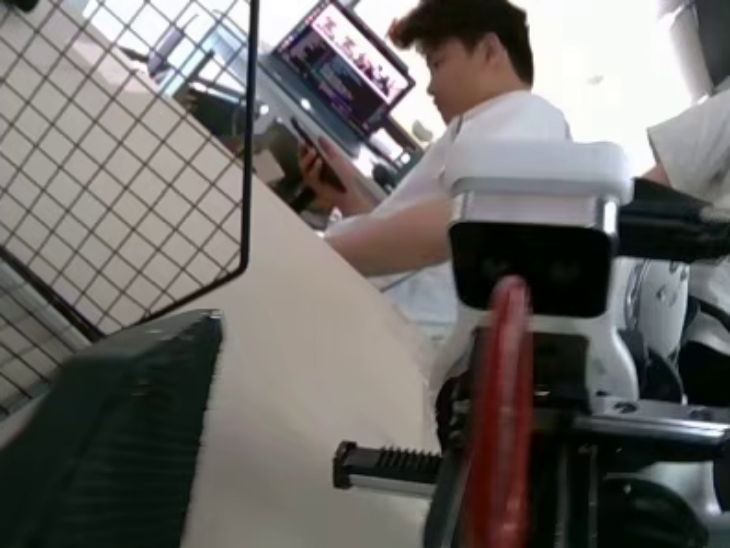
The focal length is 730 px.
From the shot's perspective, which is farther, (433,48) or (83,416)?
(433,48)

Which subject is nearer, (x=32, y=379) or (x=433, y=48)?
(x=32, y=379)

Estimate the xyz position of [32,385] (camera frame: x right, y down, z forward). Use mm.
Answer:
(-120, 40, 271)

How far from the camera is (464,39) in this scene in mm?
1091

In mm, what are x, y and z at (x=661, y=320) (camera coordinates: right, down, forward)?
(113, 18, 272)

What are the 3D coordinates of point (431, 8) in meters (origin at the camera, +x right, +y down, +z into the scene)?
(0.103, -0.409, 1.114)

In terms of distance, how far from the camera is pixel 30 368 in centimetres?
27.7

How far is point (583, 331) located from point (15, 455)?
0.168 m

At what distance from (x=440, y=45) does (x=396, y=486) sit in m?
0.985

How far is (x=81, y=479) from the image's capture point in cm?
6.3

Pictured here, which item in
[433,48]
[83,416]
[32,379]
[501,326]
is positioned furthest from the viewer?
[433,48]

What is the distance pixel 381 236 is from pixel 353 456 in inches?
26.65

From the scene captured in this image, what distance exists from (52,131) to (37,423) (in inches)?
16.59

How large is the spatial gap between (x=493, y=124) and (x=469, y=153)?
32.10 inches

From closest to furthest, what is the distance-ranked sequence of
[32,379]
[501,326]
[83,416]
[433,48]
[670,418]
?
[83,416]
[501,326]
[670,418]
[32,379]
[433,48]

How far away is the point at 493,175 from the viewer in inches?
6.82

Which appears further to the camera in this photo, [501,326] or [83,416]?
[501,326]

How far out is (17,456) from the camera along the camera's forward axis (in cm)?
6.5

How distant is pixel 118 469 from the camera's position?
0.069 metres

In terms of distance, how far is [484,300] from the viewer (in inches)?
8.01

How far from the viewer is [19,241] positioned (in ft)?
1.107

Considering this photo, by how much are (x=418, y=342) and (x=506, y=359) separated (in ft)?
2.105

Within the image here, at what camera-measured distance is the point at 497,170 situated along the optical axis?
0.568 ft
